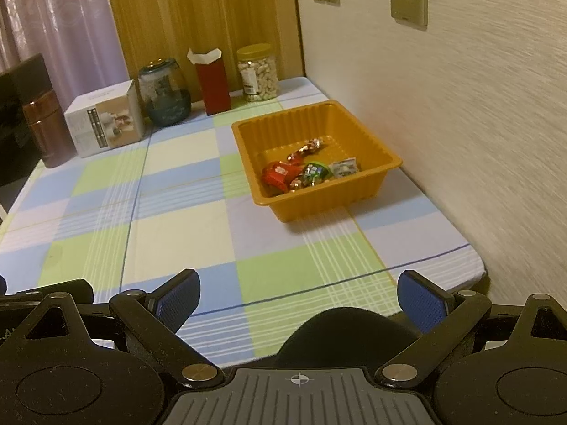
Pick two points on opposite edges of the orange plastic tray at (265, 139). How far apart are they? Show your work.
Actual size ~ 21.0 cm
Opposite edges: (246, 176), (377, 138)
Size in the image = sqrt((377 - 246)**2 + (176 - 138)**2) = 136 px
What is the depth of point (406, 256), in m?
0.413
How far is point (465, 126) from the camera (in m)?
0.371
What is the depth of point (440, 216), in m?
0.458
